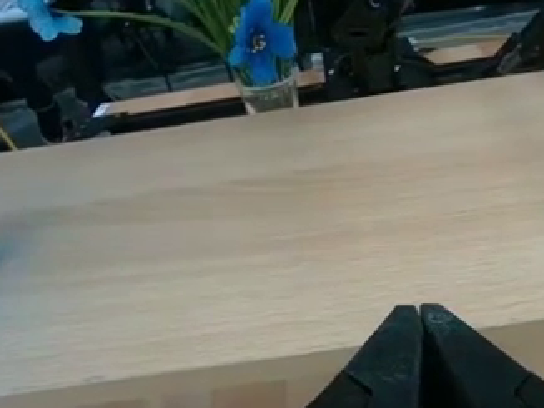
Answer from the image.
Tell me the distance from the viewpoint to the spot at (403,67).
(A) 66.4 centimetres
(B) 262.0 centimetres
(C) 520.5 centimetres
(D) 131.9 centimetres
A

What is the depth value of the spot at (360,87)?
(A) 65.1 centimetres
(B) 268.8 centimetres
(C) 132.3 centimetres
A

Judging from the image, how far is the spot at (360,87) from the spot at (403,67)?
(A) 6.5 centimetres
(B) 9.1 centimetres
A

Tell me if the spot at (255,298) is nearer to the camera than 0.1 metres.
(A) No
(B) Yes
A

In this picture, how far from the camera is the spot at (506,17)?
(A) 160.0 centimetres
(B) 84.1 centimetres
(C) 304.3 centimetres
B

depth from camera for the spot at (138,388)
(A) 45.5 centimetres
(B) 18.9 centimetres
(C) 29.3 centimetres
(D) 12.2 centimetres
B

